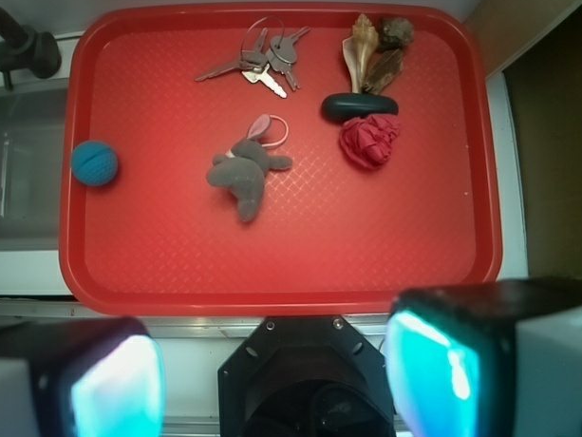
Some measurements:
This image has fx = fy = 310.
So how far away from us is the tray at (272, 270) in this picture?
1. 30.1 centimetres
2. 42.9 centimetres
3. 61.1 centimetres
1.
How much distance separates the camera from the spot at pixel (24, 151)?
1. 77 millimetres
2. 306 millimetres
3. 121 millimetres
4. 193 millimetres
2.
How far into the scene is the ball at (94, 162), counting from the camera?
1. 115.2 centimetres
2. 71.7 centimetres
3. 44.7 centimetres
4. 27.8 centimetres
4.
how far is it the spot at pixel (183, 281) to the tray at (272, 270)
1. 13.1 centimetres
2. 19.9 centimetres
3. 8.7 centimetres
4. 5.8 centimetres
3.
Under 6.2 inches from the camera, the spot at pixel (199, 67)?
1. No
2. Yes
1.
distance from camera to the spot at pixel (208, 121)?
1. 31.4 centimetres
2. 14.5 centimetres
1.
